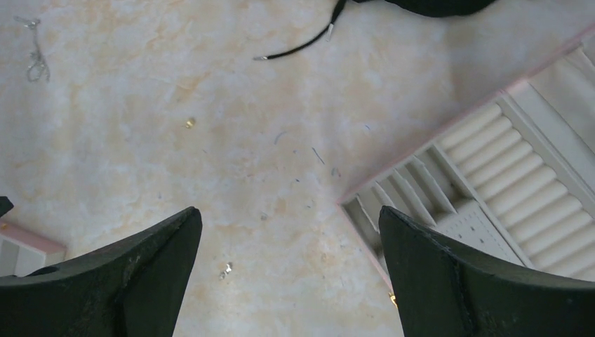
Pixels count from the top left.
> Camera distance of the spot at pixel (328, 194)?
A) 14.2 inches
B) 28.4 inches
A) 14.2 inches
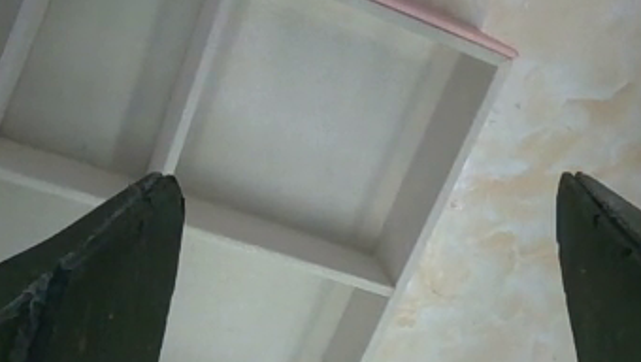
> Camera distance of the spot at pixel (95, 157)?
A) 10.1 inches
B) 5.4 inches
A) 10.1 inches
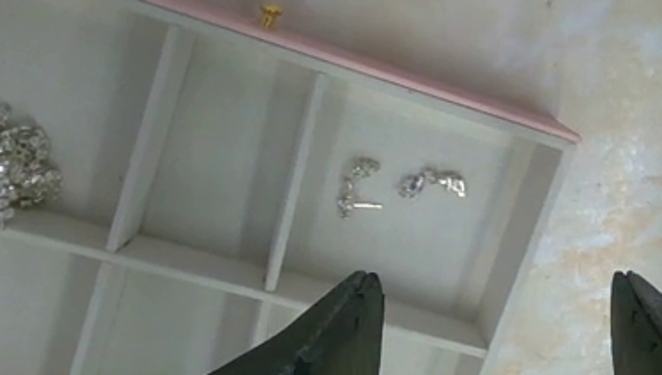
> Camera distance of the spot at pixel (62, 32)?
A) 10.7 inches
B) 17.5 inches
A) 10.7 inches
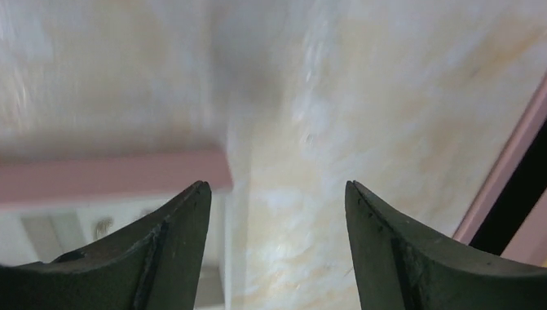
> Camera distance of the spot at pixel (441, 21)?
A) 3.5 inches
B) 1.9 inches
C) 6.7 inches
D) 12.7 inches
C) 6.7 inches
